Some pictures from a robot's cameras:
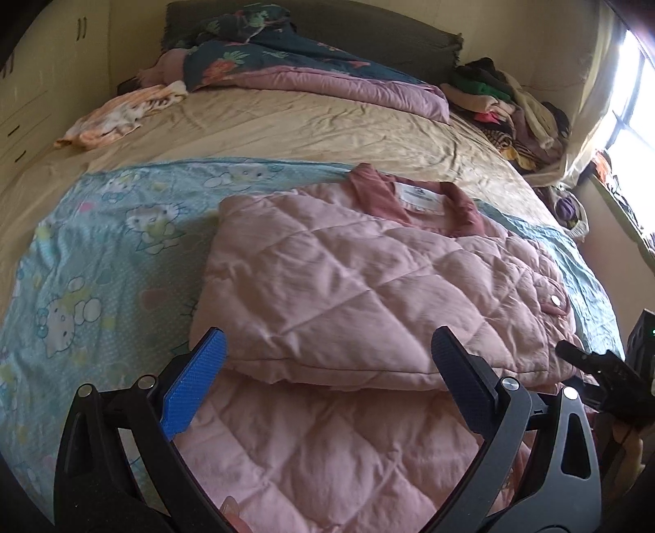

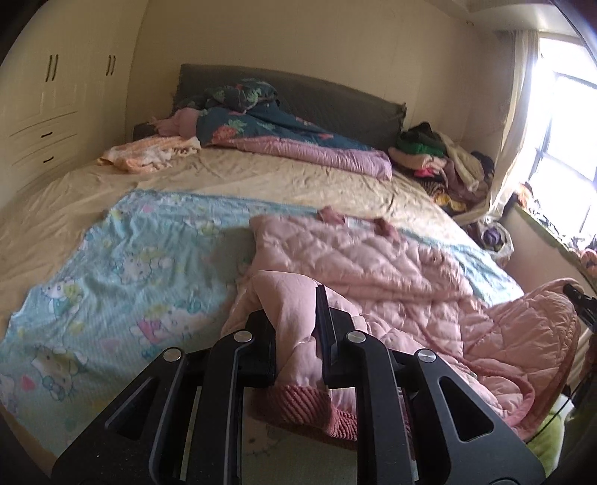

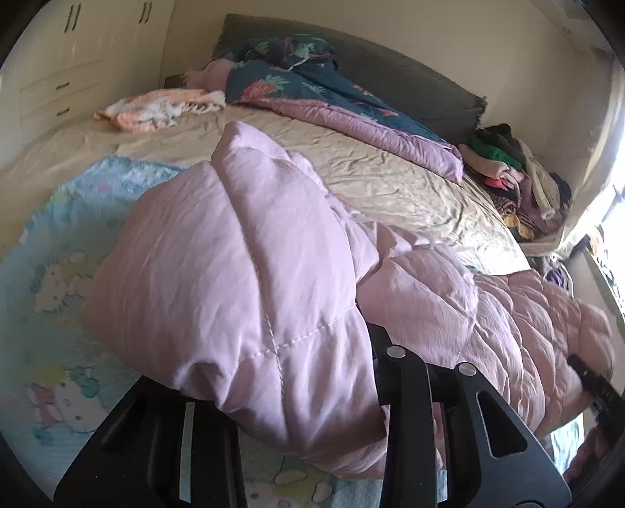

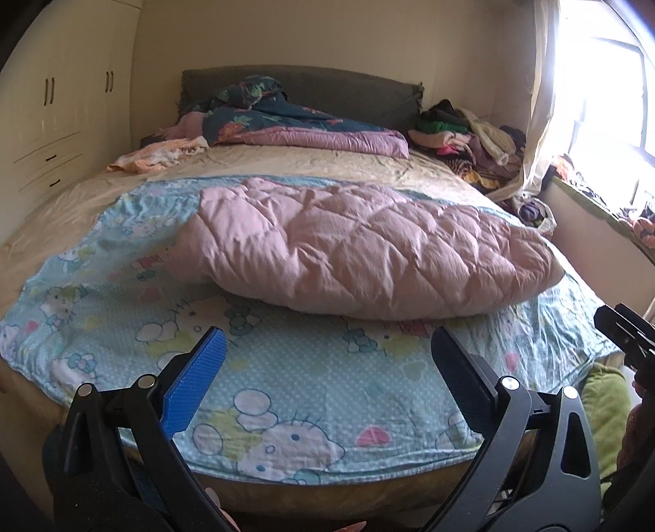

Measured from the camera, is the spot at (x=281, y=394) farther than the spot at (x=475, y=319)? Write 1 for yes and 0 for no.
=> 0
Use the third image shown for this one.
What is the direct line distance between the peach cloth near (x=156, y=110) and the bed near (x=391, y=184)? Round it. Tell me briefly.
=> About 81 centimeters apart.
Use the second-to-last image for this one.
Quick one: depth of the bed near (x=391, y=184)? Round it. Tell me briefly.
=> 67 centimeters or so.
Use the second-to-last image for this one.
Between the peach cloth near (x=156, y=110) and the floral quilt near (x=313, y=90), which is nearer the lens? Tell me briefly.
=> The peach cloth is closer to the camera.
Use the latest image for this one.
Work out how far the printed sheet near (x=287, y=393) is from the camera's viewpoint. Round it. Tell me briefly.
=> The printed sheet near (x=287, y=393) sits about 21 centimeters away.
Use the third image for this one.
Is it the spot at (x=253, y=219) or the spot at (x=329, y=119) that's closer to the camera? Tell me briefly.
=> The spot at (x=253, y=219).
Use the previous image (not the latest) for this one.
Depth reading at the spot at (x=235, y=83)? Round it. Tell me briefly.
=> It's 89 centimeters away.
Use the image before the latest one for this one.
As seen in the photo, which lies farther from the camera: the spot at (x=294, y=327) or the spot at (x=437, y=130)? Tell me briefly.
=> The spot at (x=437, y=130), by depth.
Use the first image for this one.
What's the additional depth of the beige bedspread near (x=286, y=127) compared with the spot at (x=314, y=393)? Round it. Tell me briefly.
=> The beige bedspread near (x=286, y=127) is farther by 39 centimeters.
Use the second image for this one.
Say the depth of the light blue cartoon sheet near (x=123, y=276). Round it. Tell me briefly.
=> It's roughly 32 centimeters from the lens.
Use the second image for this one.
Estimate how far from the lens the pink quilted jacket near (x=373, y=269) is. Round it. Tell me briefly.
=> Approximately 38 centimeters.
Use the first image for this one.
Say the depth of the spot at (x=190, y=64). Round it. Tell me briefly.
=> It's roughly 73 centimeters from the lens.
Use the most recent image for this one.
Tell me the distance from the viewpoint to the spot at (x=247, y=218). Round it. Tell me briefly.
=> The camera is 25 centimeters from the spot at (x=247, y=218).
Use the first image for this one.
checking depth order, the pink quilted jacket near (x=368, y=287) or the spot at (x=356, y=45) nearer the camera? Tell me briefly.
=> the pink quilted jacket near (x=368, y=287)
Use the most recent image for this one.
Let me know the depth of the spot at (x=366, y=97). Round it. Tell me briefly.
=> About 180 centimeters.
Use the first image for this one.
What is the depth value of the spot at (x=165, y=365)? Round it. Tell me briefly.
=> About 18 centimeters from the camera.
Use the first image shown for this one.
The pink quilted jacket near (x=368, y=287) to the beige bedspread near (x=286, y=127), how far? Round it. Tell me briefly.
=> 53 centimeters
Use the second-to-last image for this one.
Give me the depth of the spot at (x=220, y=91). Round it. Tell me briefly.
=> 80 centimeters from the camera.
